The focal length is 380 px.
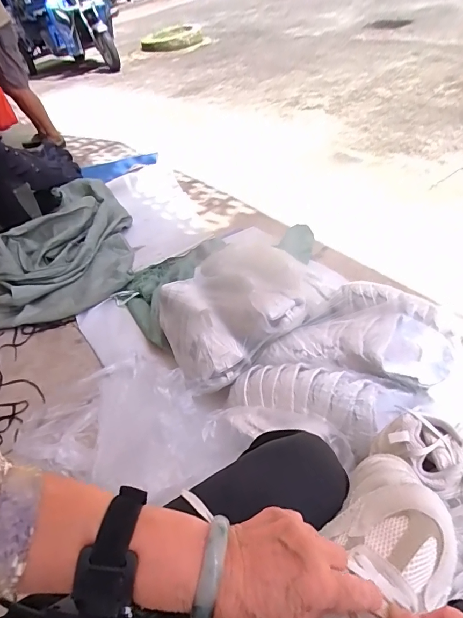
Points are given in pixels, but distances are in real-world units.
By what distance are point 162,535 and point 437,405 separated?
0.722 metres

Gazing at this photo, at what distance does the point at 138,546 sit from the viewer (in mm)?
244

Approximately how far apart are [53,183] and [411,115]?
6.565 ft

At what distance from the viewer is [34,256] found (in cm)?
142.6

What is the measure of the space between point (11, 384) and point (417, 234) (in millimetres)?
1803

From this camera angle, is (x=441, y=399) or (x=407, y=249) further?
(x=407, y=249)

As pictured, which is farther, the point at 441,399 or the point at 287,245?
the point at 287,245

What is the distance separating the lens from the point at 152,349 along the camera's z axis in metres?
1.181

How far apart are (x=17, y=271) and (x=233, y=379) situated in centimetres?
90.6

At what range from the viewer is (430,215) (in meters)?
1.760

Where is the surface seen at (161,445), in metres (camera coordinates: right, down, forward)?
(-0.134, 0.261, 0.730)

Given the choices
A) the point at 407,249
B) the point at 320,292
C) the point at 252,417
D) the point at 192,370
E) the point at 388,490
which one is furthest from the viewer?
the point at 407,249

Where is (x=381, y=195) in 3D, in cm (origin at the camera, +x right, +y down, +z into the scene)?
(74.6, -56.7, 190.8)

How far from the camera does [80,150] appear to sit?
93.64 inches

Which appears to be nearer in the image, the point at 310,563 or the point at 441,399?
the point at 310,563

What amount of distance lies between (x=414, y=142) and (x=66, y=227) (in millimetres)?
1805

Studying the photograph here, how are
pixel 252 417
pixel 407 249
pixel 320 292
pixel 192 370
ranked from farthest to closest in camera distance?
pixel 407 249 → pixel 320 292 → pixel 192 370 → pixel 252 417

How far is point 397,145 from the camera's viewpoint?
6.759 feet

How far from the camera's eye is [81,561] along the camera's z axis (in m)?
0.236

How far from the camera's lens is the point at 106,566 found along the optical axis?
9.26 inches

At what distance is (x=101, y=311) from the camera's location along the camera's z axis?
4.159 ft

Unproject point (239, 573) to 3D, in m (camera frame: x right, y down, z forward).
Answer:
(0.005, 0.170, 0.246)

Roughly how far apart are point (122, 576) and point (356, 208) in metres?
2.106
